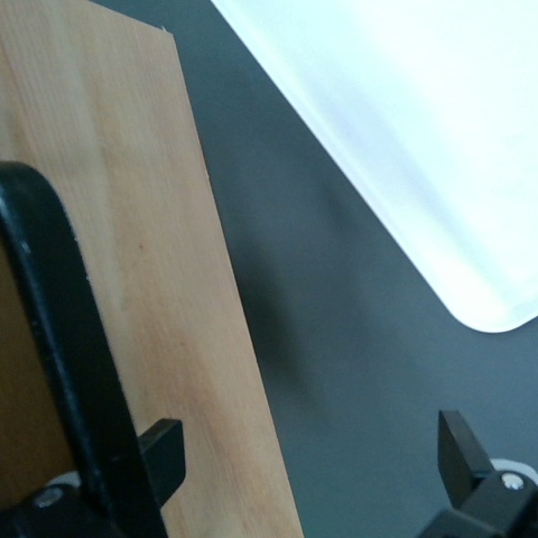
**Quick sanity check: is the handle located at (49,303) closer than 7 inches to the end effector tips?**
yes

